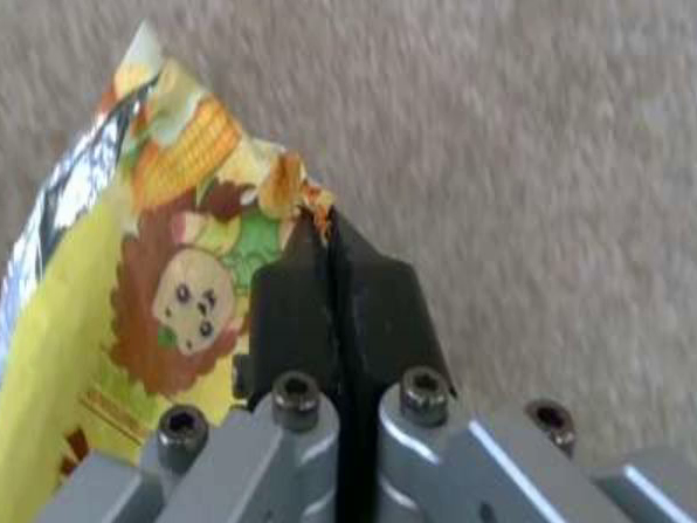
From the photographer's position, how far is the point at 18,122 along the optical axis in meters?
0.145

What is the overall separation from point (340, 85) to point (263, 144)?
28 mm

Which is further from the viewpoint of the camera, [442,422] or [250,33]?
[250,33]

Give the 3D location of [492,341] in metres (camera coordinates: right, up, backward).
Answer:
(0.037, -0.016, -0.156)

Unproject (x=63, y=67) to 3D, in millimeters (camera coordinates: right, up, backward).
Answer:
(-79, 41, -148)

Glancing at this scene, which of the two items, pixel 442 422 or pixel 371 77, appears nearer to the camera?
pixel 442 422

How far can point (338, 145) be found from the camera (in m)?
0.156

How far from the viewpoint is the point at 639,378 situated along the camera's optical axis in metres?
0.161

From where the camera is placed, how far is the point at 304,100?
156mm

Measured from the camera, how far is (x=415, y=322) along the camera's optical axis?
11.3cm

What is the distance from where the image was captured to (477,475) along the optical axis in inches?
3.31

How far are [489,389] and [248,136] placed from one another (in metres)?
0.081

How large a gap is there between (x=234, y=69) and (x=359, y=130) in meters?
0.037

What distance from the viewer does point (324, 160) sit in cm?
15.5

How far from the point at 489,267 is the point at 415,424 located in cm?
7.1

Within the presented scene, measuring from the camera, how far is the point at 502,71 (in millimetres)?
164

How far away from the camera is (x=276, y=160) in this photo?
0.143 m

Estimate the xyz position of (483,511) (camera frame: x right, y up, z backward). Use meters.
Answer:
(0.019, -0.026, -0.083)
